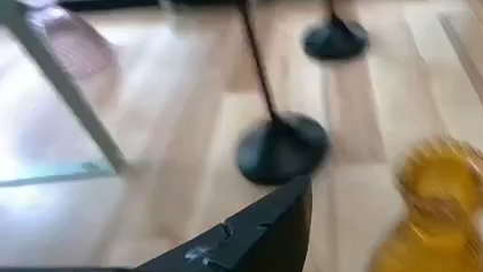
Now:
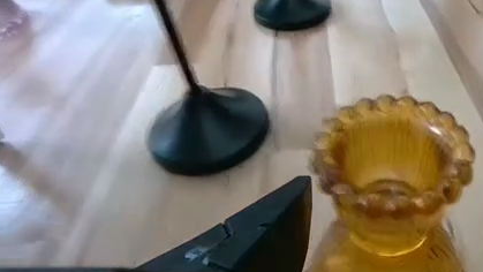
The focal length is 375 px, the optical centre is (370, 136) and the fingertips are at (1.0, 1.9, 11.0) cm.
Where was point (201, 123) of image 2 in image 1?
[276, 143]
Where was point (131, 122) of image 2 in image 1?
[218, 142]
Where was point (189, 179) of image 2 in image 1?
[269, 187]
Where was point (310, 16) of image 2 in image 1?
[352, 47]
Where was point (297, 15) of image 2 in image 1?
[342, 47]
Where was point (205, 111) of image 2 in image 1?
[279, 133]
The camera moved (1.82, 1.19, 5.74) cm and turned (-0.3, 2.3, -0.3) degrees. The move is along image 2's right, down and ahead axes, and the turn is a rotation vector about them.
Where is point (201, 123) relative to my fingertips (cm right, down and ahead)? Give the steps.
In image 1: (276, 143)
Lens distortion: small
Without the rotation = (276, 143) rotated by (0.3, -2.3, 0.3) degrees = (260, 141)
Parallax in x = 260 − 201 = 59 px
Pixels from centre = 260 − 370 = -110 px
Depth = (focal length × move right − pixels from centre × move ahead) / parallax = (375 × 1.82 − (-110) × 5.74) / 59 = (682.5 − (-631.4)) / 59 = 1313.9 / 59 = 22.3 cm
Right of the camera = (x − centre x) × depth / focal length = (201 − 370) × 22.3 / 375 = -10.0 cm
Down from the camera = (y − centre y) × depth / focal length = (123 − 136) × 22.3 / 375 = -0.8 cm
From the fingertips = (right, down, depth) − fingertips = (-10.0, -0.8, 22.3) − (1.0, 1.9, 11.0) = (-11.0, -2.7, 11.3) cm
Would the fingertips close on that exact spot? no
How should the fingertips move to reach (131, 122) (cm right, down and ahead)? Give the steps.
In image 1: (218, 142)
Lens distortion: small
Without the rotation = (218, 142) rotated by (0.3, -2.3, 0.3) degrees = (200, 139)
Parallax in x = 200 − 131 = 69 px
Pixels from centre = 200 − 370 = -170 px
Depth = (focal length × move right − pixels from centre × move ahead) / parallax = (375 × 1.82 − (-170) × 5.74) / 69 = (682.5 − (-975.8)) / 69 = 1658.3 / 69 = 24.0 cm
Right of the camera = (x − centre x) × depth / focal length = (131 − 370) × 24.0 / 375 = -15.3 cm
Down from the camera = (y − centre y) × depth / focal length = (122 − 136) × 24.0 / 375 = -0.9 cm
From the fingertips = (right, down, depth) − fingertips = (-15.3, -0.9, 24.0) − (1.0, 1.9, 11.0) = (-16.3, -2.8, 13.0) cm
Would the fingertips close on that exact spot? no
